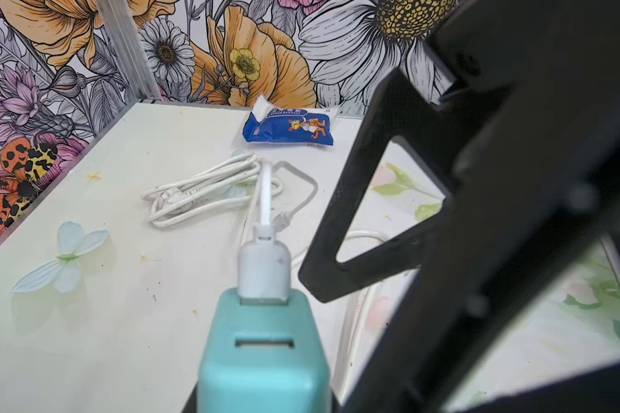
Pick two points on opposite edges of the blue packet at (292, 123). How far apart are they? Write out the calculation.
True span: about 13.4 cm
Edges: (247, 117), (330, 129)
Span in pixels = sqrt((330 - 247)^2 + (129 - 117)^2) = 84 px
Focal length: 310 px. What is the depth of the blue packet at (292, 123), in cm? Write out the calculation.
Depth = focal length * true span / span in pixels = 310 * 13.4 / 84 = 49.5 cm
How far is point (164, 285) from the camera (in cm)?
35.9
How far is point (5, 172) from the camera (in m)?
0.467
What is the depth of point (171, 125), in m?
0.574
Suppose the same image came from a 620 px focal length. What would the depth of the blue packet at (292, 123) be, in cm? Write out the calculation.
Depth = focal length * true span / span in pixels = 620 * 13.4 / 84 = 98.9 cm
